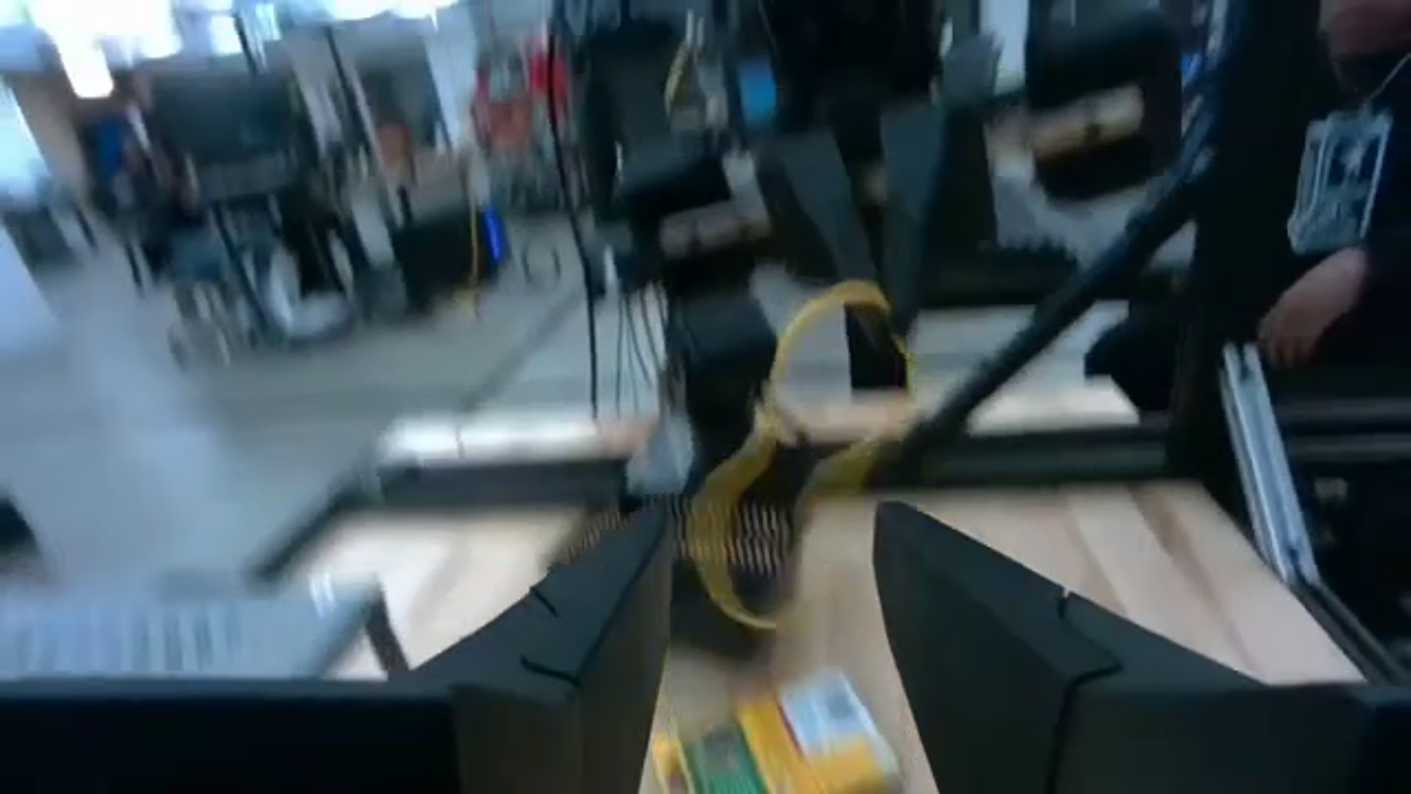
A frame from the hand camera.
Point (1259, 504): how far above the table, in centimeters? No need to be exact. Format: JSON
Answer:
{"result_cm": 3}
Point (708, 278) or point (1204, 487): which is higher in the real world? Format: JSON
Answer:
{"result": "point (708, 278)"}
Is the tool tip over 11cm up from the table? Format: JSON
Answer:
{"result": true}
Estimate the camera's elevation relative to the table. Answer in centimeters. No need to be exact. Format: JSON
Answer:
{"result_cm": 34}
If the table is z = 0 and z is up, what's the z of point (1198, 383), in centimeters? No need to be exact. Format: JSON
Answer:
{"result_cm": 8}
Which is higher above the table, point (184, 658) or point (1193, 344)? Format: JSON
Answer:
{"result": "point (184, 658)"}
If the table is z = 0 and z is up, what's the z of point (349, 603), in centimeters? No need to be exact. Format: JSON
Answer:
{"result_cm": 14}
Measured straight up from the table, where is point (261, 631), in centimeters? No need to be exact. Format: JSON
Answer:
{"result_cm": 14}
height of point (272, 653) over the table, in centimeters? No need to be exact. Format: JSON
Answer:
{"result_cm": 14}
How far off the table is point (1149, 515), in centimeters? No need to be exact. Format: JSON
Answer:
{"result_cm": 0}
